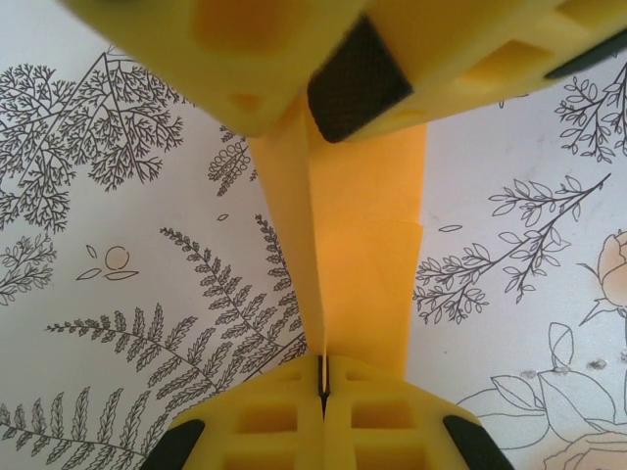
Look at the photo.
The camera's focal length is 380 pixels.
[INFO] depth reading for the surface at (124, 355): 10.5 cm.
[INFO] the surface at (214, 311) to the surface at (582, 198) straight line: 10.1 cm.
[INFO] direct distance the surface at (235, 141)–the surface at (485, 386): 9.3 cm.
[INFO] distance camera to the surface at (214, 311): 10.4 cm.
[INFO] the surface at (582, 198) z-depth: 9.7 cm.
